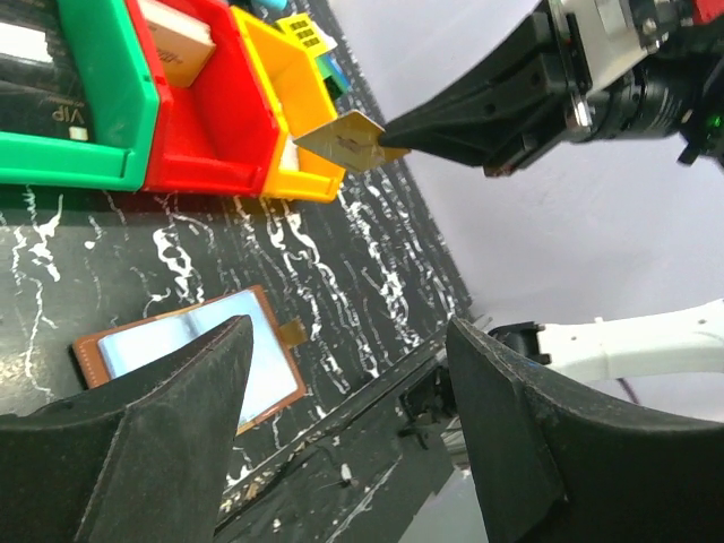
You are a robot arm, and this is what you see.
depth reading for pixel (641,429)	2.1 inches
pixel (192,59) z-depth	16.3 inches
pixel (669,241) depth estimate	26.0 inches
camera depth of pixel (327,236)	21.1 inches
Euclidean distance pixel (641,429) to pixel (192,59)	18.2 inches
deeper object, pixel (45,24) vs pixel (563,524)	Pixel (45,24)
